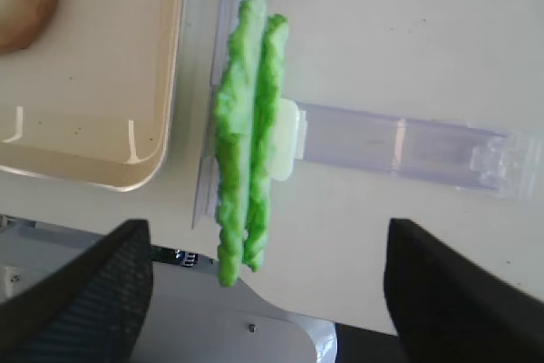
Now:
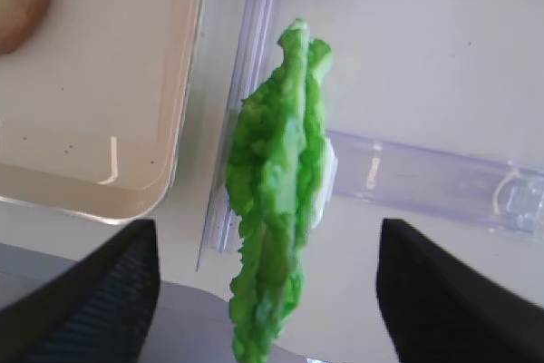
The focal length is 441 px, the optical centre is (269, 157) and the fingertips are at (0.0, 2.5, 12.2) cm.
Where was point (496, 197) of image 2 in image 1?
[459, 157]
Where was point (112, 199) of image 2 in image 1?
[118, 171]
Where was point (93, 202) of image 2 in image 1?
[102, 175]
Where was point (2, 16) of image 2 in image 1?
[16, 16]
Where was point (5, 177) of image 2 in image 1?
[28, 157]
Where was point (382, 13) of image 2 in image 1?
out of view
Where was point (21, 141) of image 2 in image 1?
[40, 125]
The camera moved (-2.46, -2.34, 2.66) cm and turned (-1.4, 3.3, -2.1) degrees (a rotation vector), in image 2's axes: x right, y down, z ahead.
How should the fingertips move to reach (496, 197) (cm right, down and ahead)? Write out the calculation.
Same point in image 1: (459, 157)
Lens distortion: small
Without the rotation = (459, 157) rotated by (1.4, -3.3, 2.1) degrees = (430, 153)
Shift in x = 430 − 496 = -66 px
Pixels from centre = 430 − 269 = 161 px
Depth = (focal length × move right − pixels from centre × move ahead) ÷ shift = (441 × (-2.46) − 161 × 2.66) ÷ (-66) = (-1084.86 − 428.26) ÷ (-66) = -1513.12 ÷ (-66) = 22.9 cm
Right of the camera = (x − centre x) × depth ÷ focal length = (496 − 269) × 22.9 ÷ 441 = 11.8 cm
Down from the camera = (y − centre y) × depth ÷ focal length = (197 − 157) × 22.9 ÷ 441 = 2.1 cm
Offset = (right, down, depth) − fingertips = (11.8, 2.1, 22.9) − (0.0, 2.5, 12.2) = (11.8, -0.4, 10.7) cm
If I closed now, would that point be between the fingertips? no
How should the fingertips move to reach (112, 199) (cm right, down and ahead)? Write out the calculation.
Same point in image 1: (118, 171)
Lens distortion: small
Without the rotation = (118, 171) rotated by (1.4, -3.3, 2.1) degrees = (89, 154)
Shift in y = 154 − 199 = -45 px
Pixels from centre = 154 − 157 = -3 px
Depth = (focal length × move down − pixels from centre × move ahead) ÷ shift = (441 × (-2.34) − (-3) × 2.66) ÷ (-45) = (-1031.94 − (-7.98)) ÷ (-45) = -1023.96 ÷ (-45) = 22.8 cm
Right of the camera = (x − centre x) × depth ÷ focal length = (112 − 269) × 22.8 ÷ 441 = -8.1 cm
Down from the camera = (y − centre y) × depth ÷ focal length = (199 − 157) × 22.8 ÷ 441 = 2.2 cm
Offset = (right, down, depth) − fingertips = (-8.1, 2.2, 22.8) − (0.0, 2.5, 12.2) = (-8.1, -0.3, 10.6) cm
If I closed now, would that point be between the fingertips? no
